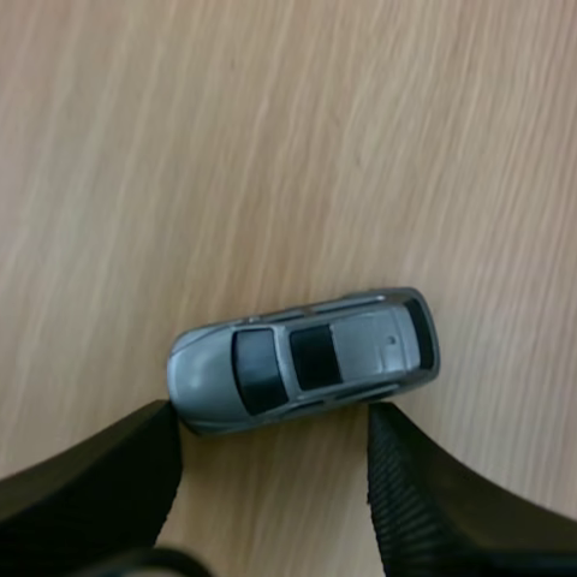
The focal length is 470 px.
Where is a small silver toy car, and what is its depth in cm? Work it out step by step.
Position in the image: (305, 358)
Edge pixels: (168, 390), (435, 332)
Apparent span = √((435 − 168)² + (390 − 332)²) = 273 px
True span ≈ 6.5 cm
Depth = focal length × true span / apparent span = 470 × 6.5 / 273 = 11.2 cm
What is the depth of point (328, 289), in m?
0.121
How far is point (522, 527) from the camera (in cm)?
6.2
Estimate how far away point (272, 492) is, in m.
0.122
